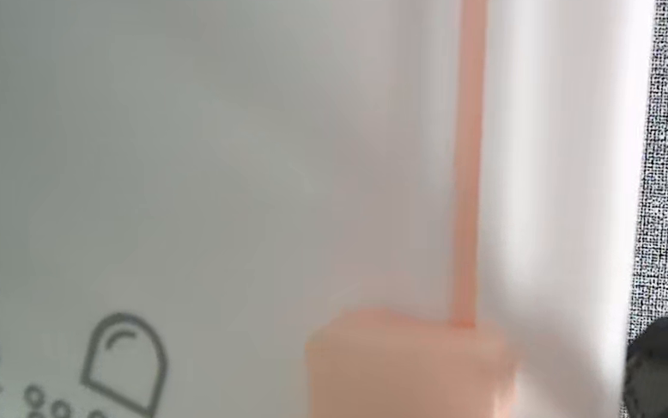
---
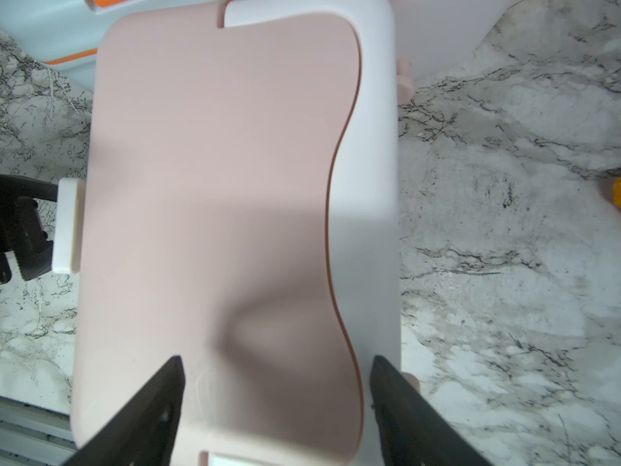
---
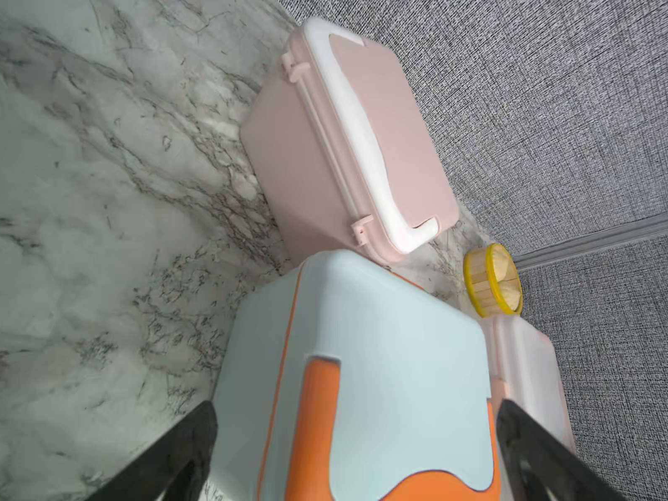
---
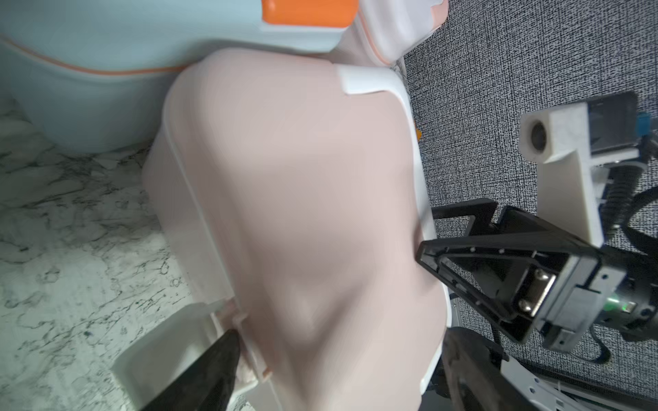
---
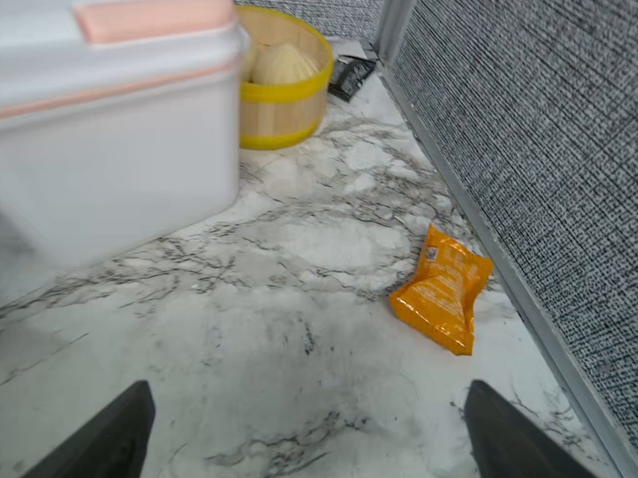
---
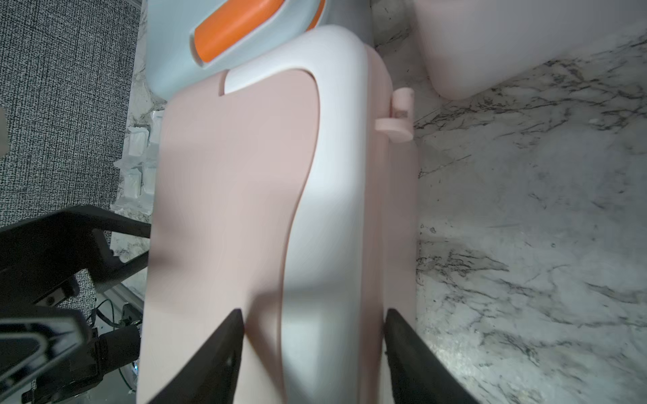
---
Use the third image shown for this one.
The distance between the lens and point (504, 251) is 63.0 cm.
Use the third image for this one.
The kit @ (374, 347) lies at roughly 17.3 cm from the camera.
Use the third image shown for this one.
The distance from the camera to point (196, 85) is 32.9 cm.
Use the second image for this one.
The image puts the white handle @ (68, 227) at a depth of 12.1 cm.
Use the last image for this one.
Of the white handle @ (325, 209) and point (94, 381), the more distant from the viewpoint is point (94, 381).
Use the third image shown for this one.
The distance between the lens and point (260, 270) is 31.3 cm.
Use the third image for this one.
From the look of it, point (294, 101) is 26.0 cm from the camera.
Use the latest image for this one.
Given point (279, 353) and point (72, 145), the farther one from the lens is point (72, 145).
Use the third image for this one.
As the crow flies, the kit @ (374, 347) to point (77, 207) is 24.8 cm.
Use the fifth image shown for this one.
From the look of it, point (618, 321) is 29.1 cm from the camera.
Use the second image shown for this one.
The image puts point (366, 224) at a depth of 10.8 cm.
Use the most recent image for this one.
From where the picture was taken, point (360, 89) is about 8.5 cm away.
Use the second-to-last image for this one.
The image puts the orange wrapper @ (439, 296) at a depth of 25.6 cm.
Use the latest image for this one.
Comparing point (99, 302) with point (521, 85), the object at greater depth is point (99, 302).
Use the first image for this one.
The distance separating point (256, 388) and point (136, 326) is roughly 2.3 cm.
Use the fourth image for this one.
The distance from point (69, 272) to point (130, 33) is 16.0 cm.
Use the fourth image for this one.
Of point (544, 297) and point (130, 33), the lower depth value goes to point (130, 33).
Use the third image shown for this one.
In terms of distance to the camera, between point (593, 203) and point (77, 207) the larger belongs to point (593, 203).
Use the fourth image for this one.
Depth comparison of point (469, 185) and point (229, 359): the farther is point (469, 185).
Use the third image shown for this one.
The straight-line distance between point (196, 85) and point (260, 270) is 20.9 cm.
